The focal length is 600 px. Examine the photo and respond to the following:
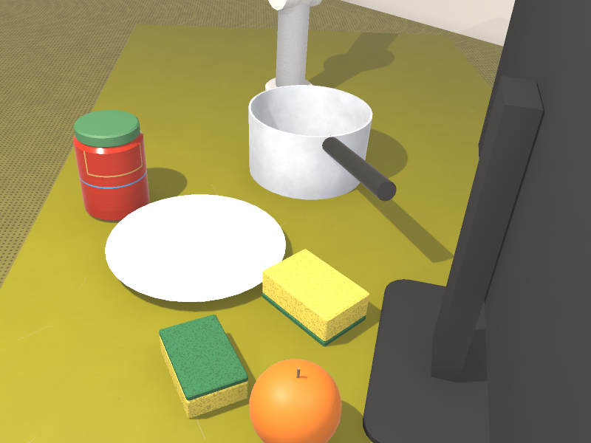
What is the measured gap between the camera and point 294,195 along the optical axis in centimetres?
81.1

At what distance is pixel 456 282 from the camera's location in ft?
1.613

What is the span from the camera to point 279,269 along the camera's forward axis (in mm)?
629

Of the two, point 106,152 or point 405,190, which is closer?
point 106,152

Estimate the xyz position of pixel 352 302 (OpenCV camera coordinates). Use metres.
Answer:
(0.056, 0.080, 0.594)

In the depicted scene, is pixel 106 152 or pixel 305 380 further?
pixel 106 152

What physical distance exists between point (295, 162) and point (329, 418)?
0.391m

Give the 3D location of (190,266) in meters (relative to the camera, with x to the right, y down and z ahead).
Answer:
(-0.117, 0.051, 0.677)

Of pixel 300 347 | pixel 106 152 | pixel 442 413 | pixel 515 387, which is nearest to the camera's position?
pixel 515 387

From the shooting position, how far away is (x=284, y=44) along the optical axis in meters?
0.988

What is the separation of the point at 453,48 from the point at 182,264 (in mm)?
956

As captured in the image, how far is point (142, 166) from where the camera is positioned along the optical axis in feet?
2.404

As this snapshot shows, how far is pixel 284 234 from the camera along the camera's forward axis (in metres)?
0.717

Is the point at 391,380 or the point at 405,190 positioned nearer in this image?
the point at 391,380

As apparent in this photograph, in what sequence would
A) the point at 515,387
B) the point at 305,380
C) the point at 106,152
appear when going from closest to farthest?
the point at 515,387 → the point at 305,380 → the point at 106,152

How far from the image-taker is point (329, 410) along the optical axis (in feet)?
1.526

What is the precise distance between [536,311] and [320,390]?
0.195 m

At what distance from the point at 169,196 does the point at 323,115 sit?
27.1cm

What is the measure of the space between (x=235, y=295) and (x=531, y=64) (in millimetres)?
366

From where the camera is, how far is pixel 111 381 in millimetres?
545

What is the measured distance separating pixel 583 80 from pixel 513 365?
6.60 inches

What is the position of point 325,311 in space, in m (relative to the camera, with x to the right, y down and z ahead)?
(0.029, 0.087, 0.581)

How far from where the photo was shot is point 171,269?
0.671m
